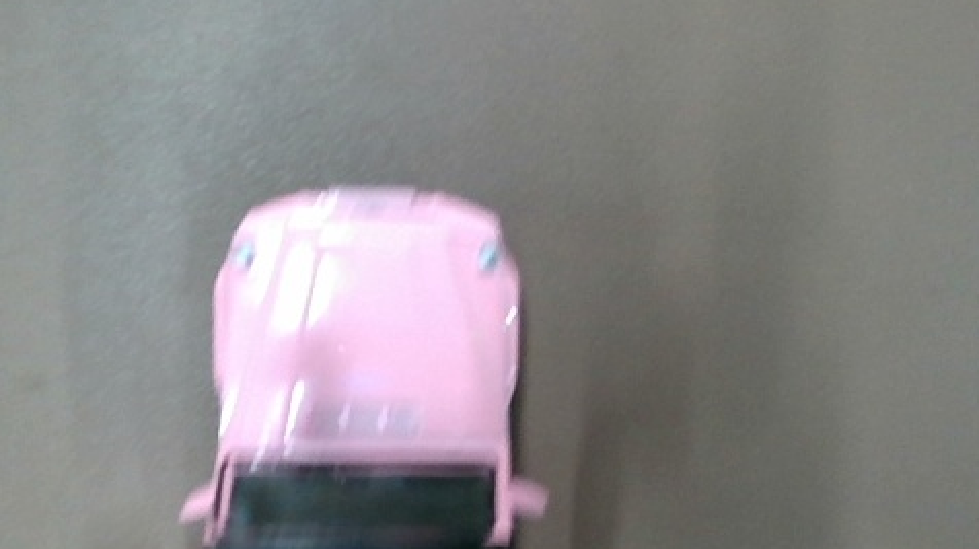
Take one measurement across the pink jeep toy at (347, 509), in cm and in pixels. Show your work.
Actual span: about 7.1 cm
Edges: (184, 509), (539, 509)
Apparent span = 539 - 184 = 355 px
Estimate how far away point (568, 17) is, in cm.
15.6
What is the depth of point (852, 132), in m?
0.159
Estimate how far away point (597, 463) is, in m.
0.165
